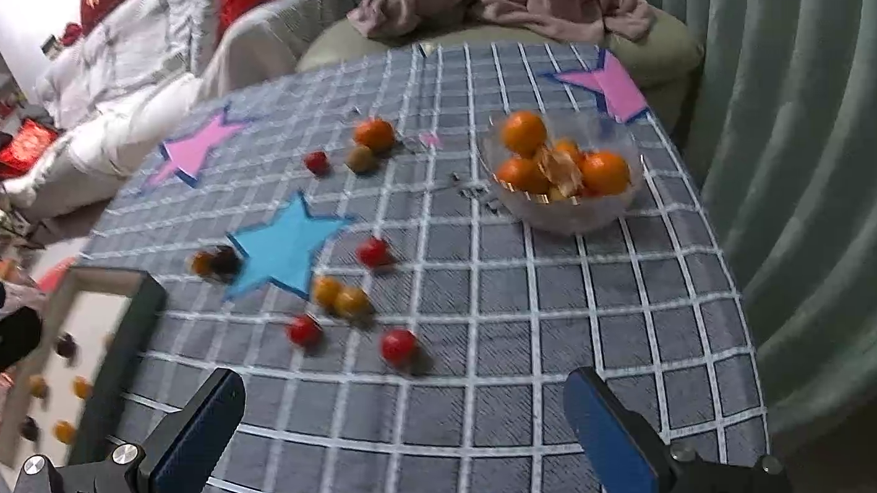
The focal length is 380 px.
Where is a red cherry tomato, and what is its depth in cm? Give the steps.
Location: (399, 344)
Edge pixels: (399, 329), (399, 367)
Size in pixels = 367 − 329 = 38 px
Actual size ≈ 2.3 cm
Depth = focal length × actual size / size in pixels = 380 × 2.3 / 38 = 23.0 cm
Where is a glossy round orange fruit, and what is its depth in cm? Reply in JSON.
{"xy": [523, 132], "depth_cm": 27.0}
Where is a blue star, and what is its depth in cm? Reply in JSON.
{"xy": [279, 250], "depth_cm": 31.8}
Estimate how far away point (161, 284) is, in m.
0.331
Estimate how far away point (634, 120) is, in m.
0.324
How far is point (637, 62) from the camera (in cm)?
60.3
